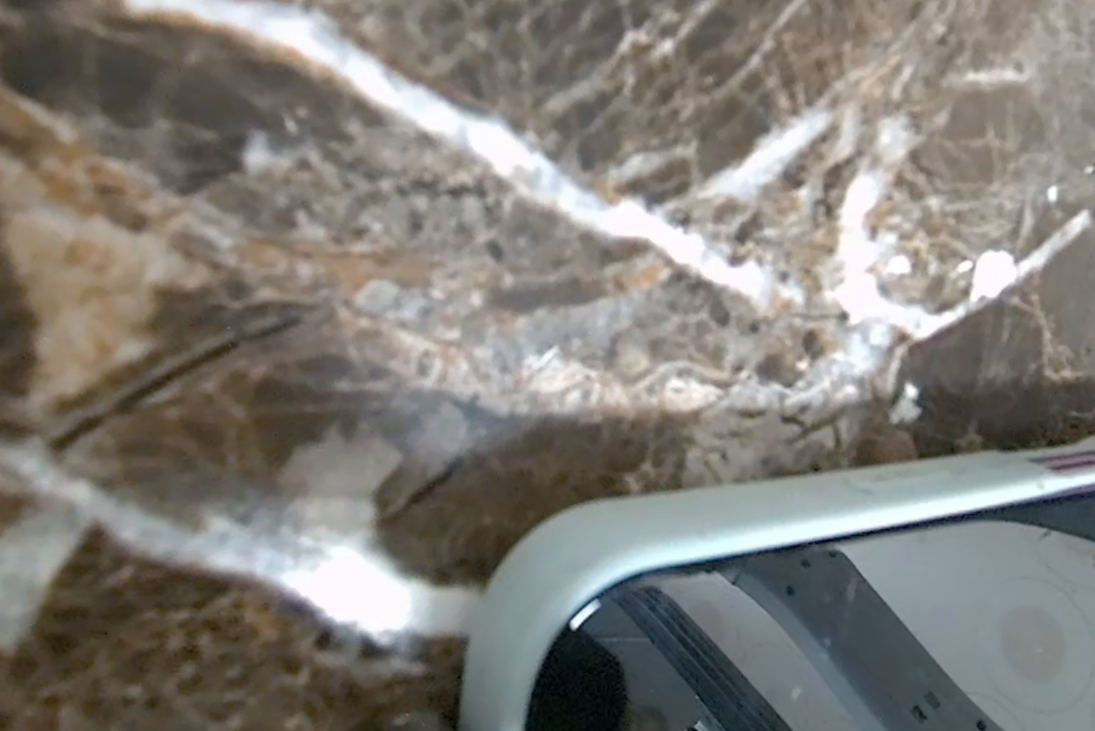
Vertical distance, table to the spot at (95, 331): 0 millimetres
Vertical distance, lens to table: 78 millimetres
